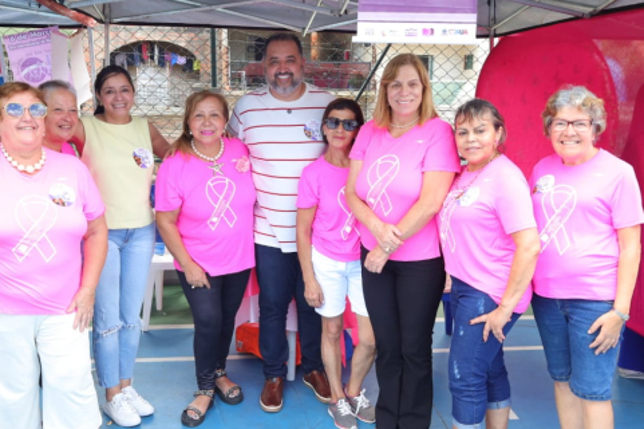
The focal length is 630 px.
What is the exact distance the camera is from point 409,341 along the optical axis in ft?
8.76

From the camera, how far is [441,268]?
8.61ft

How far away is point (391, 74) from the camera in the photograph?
8.46ft

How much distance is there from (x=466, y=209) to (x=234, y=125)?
1.38 m

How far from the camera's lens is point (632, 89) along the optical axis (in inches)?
132

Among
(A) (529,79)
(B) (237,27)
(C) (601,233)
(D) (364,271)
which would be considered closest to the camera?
(C) (601,233)

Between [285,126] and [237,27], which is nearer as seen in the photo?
[285,126]

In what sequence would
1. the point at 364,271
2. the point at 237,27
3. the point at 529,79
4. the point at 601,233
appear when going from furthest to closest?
1. the point at 237,27
2. the point at 529,79
3. the point at 364,271
4. the point at 601,233

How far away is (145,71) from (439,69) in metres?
6.98

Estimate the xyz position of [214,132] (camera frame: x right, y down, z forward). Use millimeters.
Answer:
(-502, -385, 2918)

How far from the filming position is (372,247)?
2.68 meters

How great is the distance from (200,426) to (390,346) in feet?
3.48

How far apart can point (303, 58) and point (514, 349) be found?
7.89 feet

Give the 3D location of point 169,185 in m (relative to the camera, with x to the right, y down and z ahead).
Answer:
(-0.72, -0.13, 2.92)

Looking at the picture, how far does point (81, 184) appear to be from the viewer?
2.39m

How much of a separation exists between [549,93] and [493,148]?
1.94m

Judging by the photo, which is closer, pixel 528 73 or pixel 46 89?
pixel 46 89

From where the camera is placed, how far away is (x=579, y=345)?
2.36 meters

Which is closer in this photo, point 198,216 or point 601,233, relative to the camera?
point 601,233

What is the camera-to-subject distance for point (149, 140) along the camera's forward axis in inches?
119

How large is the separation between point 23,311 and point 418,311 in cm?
155

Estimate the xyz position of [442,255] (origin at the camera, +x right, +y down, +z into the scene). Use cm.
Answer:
(49, 17, 262)

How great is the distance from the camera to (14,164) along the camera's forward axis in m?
2.26
